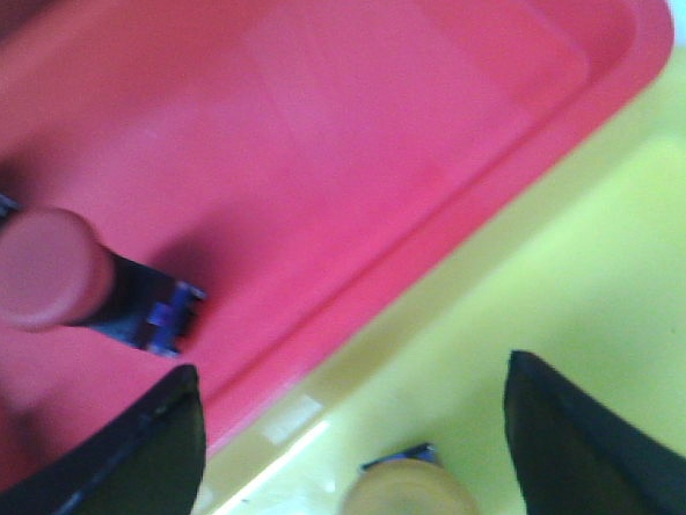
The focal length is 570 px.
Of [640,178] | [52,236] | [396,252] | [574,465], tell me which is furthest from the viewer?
[640,178]

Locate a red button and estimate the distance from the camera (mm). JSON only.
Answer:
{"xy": [44, 270], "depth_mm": 174}

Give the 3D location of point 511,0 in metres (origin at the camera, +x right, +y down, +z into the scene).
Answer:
(0.077, -0.118, 0.261)

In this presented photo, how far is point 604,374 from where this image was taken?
214 mm

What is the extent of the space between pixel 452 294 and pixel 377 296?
0.038m

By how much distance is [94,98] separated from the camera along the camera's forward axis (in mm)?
283

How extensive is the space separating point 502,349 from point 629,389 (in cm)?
4.7

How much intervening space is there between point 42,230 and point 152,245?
0.268ft

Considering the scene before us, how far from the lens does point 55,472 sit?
0.253 ft

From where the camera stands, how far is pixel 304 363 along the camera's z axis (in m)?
0.201

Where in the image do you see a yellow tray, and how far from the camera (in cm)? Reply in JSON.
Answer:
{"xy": [606, 273], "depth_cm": 22.4}

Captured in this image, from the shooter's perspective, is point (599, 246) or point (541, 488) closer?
point (541, 488)

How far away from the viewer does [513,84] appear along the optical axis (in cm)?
25.0

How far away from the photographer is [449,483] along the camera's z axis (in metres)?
0.146

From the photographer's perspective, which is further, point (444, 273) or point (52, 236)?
point (444, 273)

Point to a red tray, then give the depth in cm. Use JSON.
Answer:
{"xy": [363, 121], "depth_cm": 25.6}

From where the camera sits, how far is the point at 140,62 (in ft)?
0.932

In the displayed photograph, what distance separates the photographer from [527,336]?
0.222 metres

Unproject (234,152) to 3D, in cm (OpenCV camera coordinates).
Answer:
(-5.0, -4.9, 26.4)

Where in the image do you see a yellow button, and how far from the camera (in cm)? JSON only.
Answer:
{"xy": [409, 505], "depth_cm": 14.5}

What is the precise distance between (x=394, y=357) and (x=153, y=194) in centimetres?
13.4
